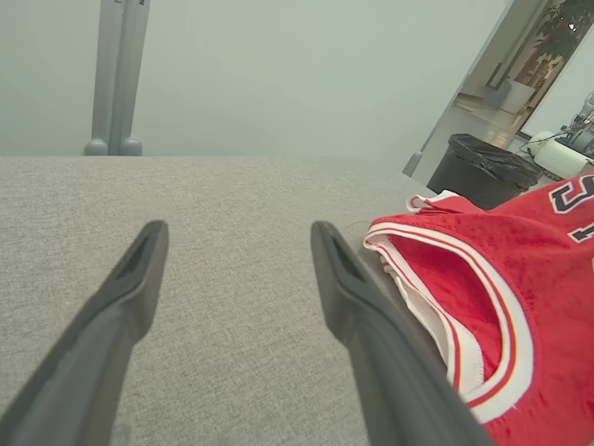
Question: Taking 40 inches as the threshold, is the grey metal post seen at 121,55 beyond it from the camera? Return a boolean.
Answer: false

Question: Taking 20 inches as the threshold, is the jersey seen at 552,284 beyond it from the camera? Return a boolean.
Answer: false

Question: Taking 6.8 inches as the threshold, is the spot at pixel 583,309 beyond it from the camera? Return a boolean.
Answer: true

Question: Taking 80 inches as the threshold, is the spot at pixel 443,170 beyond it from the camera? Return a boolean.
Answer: false

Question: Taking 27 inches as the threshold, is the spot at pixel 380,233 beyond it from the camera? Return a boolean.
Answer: false

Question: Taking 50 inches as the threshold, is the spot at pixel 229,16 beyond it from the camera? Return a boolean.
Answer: false

